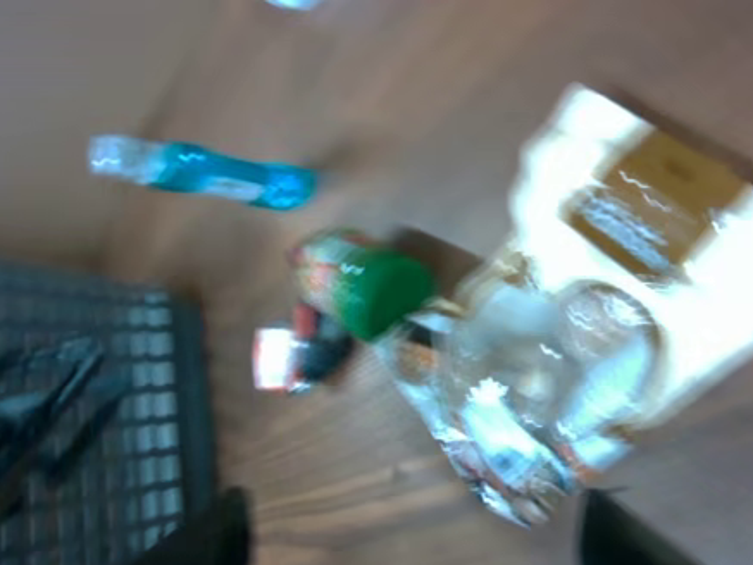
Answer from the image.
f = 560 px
1. For my lab report, what is the width of the bottle at (173, 166)?
38 mm
2. Whats the length of the bottle at (173, 166)
185 mm
